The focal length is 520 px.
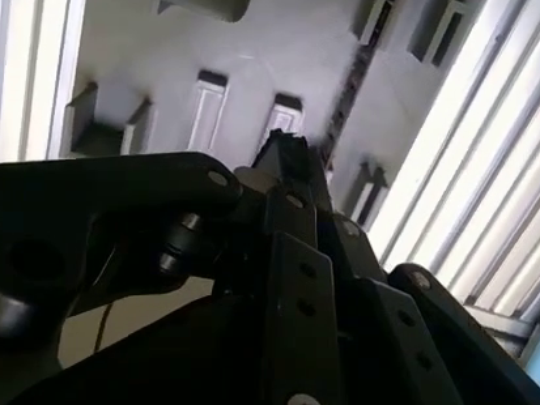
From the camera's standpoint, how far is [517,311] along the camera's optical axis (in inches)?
15.43

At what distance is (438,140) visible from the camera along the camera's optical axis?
326 millimetres

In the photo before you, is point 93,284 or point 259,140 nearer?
point 93,284

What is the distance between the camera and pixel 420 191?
345 millimetres

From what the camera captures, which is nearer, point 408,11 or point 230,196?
point 230,196

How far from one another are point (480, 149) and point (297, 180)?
229 millimetres

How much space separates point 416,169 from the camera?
0.34 meters

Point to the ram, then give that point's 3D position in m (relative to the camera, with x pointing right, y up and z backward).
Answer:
[347,93], at (0.046, 0.065, -0.304)

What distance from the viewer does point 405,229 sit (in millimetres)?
359

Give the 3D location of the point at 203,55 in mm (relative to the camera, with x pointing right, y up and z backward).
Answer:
(-38, 85, -296)

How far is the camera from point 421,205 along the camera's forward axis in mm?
349

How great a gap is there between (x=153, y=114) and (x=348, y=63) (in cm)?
12.1

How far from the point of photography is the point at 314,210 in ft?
0.40

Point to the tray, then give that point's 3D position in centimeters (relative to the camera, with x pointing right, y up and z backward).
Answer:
(288, 21), at (1.0, 10.1, -28.5)

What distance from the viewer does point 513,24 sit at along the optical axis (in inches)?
11.34

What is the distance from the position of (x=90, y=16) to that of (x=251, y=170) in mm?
205

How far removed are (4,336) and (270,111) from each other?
258 millimetres

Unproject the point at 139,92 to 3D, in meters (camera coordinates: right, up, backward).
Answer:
(-0.078, 0.066, -0.308)

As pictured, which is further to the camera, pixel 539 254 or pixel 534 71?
pixel 539 254
